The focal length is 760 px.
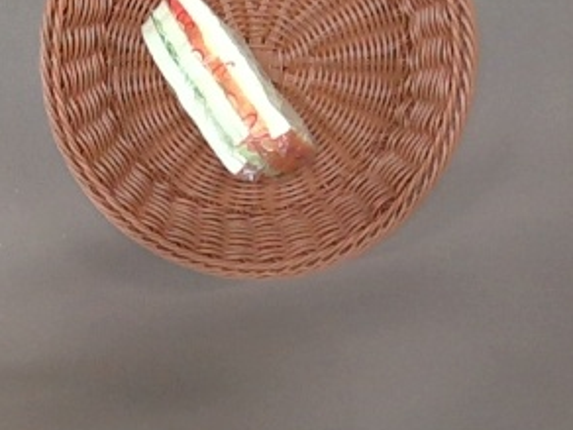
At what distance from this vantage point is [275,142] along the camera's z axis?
0.47m

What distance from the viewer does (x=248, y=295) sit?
2.032 feet

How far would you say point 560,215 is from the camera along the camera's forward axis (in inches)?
24.17

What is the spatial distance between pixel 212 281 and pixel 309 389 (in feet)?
0.41

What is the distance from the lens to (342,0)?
1.824 feet

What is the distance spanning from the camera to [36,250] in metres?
0.60

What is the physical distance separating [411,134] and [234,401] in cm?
26.6

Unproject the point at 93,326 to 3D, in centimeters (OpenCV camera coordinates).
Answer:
(-16.2, 9.4, 62.1)

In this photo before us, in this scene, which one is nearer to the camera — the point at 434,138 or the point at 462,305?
the point at 434,138

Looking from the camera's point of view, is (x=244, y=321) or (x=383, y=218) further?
(x=244, y=321)

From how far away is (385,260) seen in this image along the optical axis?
2.025 feet

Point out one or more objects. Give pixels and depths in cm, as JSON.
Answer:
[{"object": "sandwich", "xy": [228, 83], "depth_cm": 48.3}, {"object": "round reddish-brown wicker basket", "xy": [389, 193], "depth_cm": 56.0}]

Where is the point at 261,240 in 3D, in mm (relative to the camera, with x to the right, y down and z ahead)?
(-19, 20, 576)

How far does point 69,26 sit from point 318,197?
216 millimetres

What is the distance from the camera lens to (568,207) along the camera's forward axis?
2.009ft

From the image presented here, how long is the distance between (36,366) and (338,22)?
368mm

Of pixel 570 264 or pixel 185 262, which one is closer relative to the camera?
pixel 185 262

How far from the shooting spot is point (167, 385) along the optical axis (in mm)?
636
